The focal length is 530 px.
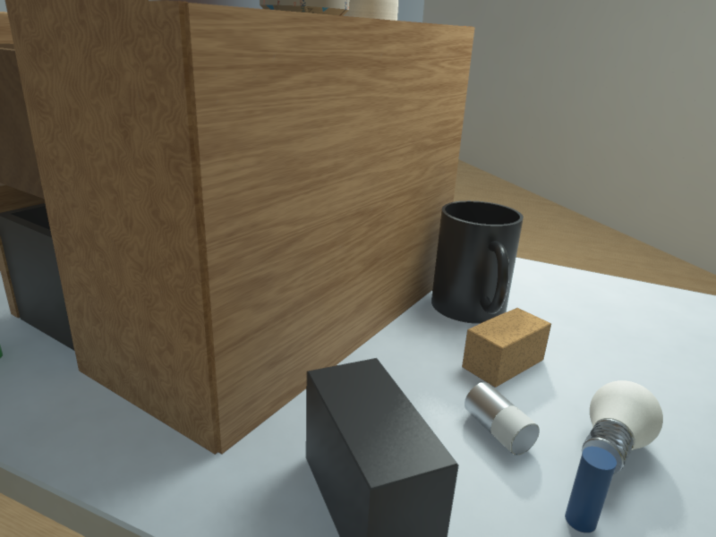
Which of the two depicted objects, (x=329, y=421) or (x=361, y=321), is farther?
(x=361, y=321)

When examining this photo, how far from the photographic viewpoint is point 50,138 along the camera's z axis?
0.34m

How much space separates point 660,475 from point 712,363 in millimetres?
183

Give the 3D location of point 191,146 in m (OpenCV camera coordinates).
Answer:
(-0.084, -0.062, 0.271)

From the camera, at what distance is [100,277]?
0.36m

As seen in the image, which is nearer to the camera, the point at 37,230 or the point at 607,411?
the point at 607,411

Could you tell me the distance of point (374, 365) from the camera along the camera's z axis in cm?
33.2

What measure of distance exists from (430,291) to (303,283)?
0.24 m

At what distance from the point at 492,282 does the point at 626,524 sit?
0.792ft

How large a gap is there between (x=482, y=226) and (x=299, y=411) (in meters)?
0.23

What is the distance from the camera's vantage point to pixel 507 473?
349 millimetres

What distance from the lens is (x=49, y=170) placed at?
1.163 ft

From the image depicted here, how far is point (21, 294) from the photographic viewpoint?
0.47 m

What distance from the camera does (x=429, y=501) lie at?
0.26 m

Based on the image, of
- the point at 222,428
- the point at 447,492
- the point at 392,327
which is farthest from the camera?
the point at 392,327

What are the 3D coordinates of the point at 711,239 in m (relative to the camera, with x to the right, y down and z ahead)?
(1.630, -0.134, 2.466)

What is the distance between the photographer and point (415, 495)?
10.09 inches
